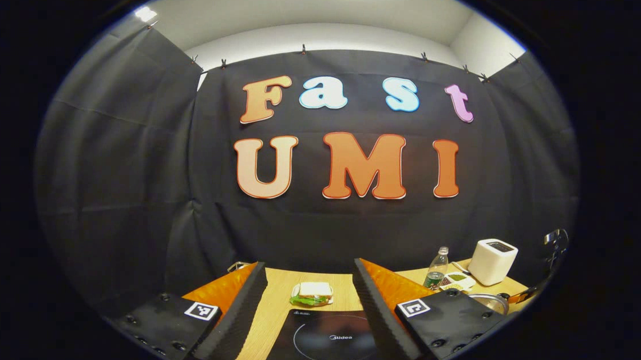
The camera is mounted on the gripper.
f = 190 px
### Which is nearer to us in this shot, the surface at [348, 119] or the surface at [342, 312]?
the surface at [342, 312]

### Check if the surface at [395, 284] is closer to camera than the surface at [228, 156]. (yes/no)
yes

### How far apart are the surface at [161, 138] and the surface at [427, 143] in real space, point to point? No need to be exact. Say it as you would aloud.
one hundred twenty-one centimetres

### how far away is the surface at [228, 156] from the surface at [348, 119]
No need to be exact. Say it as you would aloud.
sixty-two centimetres

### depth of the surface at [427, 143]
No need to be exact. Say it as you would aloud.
seventy-three centimetres

